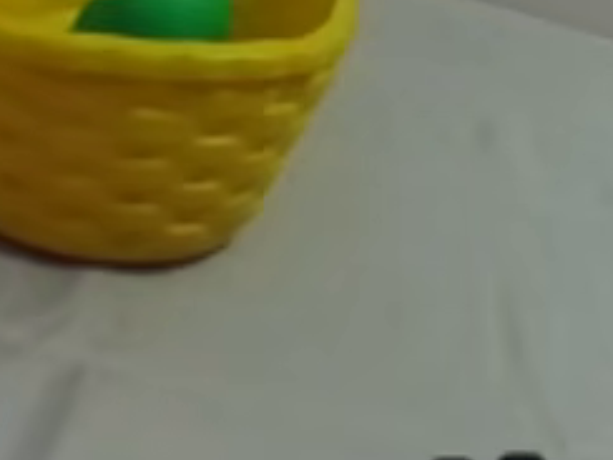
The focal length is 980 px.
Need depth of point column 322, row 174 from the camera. 18.3 inches.
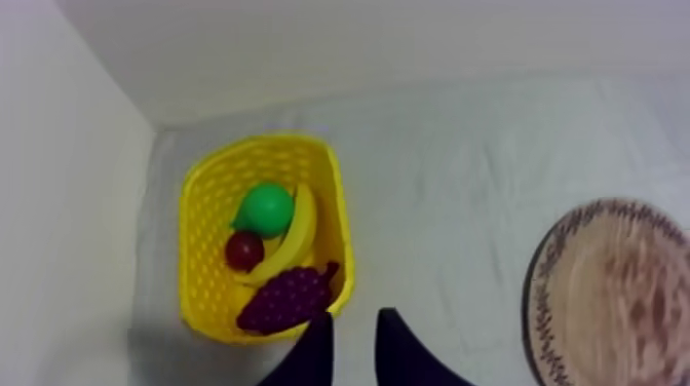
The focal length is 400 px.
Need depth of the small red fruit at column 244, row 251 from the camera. 18.5 inches.
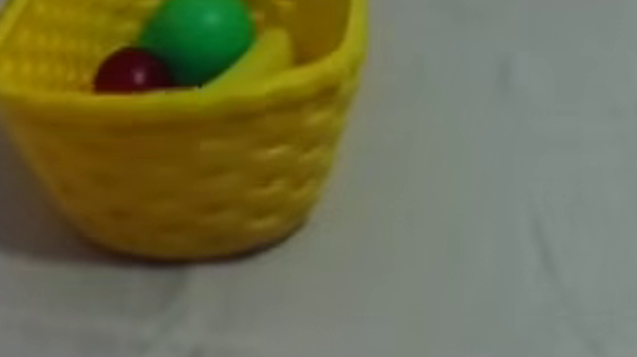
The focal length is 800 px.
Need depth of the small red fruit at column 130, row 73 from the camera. 16.7 inches.
